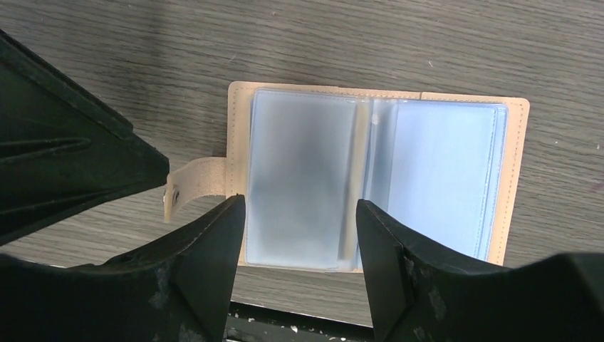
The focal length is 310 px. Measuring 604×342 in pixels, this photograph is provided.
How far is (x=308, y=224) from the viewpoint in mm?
173

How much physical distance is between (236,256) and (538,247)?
6.79 inches

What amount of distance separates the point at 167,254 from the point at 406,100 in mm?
137

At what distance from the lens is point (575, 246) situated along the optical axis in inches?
7.00

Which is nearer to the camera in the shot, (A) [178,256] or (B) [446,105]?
(A) [178,256]

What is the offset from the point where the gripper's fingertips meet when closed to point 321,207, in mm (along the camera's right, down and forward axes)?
(13, 3, 22)

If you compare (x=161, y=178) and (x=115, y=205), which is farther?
(x=115, y=205)

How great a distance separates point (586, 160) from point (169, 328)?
216 millimetres

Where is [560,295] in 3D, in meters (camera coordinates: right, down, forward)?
(0.030, 0.014, 0.035)

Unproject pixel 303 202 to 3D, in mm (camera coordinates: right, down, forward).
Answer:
(0, 17, 171)

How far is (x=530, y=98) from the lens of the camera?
6.45 inches

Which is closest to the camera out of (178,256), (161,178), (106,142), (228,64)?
(178,256)

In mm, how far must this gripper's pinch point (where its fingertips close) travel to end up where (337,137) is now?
44

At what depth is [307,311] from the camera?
188mm

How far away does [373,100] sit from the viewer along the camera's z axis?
16.3 centimetres

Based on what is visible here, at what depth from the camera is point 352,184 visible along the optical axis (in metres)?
0.169

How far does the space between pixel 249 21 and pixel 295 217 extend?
10.7 cm

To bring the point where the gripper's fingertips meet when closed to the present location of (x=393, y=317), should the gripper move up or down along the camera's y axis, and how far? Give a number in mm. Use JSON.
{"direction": "down", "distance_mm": 25}

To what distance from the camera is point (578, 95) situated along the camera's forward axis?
0.163 metres

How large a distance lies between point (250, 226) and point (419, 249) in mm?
109

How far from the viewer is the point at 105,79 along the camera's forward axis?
6.49 inches

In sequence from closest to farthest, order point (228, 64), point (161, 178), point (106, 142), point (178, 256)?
point (178, 256)
point (106, 142)
point (161, 178)
point (228, 64)

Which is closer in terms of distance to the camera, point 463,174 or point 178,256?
point 178,256

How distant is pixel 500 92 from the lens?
16.3 centimetres

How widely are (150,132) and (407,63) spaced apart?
14.3cm

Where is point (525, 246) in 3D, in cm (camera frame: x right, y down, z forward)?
(12.9, 4.4, 17.8)

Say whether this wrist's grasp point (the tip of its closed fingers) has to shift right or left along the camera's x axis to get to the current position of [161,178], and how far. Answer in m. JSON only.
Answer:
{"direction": "left", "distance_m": 0.056}
